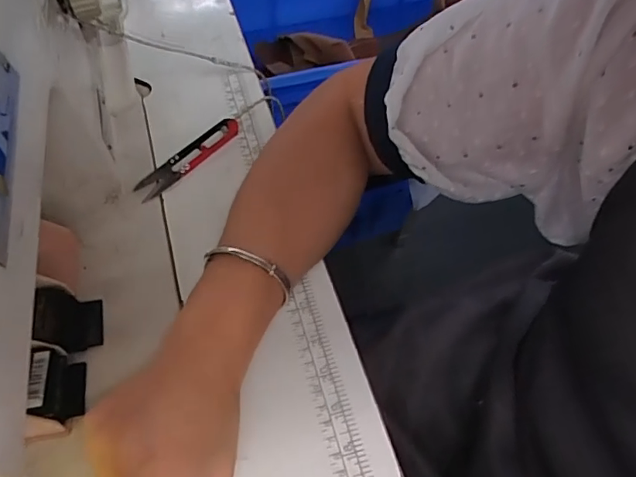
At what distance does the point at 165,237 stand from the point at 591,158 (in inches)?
11.83

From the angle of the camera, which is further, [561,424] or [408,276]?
[408,276]

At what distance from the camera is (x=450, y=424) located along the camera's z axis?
46.6cm

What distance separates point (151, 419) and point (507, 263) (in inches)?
17.04

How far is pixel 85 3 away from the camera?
1.099 ft

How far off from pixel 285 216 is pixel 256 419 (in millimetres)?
135

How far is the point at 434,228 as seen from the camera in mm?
1024

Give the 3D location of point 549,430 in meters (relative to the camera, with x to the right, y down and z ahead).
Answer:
(0.171, 0.142, 0.388)

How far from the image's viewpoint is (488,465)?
0.44 metres

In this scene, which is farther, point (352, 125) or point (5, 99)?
point (352, 125)

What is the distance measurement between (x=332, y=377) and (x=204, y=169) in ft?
0.66

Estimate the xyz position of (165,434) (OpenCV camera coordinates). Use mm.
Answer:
(-78, 100, 258)

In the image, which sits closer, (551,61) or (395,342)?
(551,61)

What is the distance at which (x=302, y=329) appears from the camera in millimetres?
364

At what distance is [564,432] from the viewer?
0.37 m

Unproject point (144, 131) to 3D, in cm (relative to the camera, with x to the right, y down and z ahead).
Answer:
(-15.8, -9.7, 45.1)

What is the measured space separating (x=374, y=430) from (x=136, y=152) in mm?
309

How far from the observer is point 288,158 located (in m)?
0.37

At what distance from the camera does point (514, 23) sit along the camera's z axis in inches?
11.37

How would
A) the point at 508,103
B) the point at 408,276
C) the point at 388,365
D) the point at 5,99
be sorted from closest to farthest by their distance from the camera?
the point at 5,99, the point at 508,103, the point at 388,365, the point at 408,276

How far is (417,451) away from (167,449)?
0.27 metres

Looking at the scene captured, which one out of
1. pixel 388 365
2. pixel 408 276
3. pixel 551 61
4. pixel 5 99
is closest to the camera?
pixel 5 99

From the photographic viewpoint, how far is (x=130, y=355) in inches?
13.64
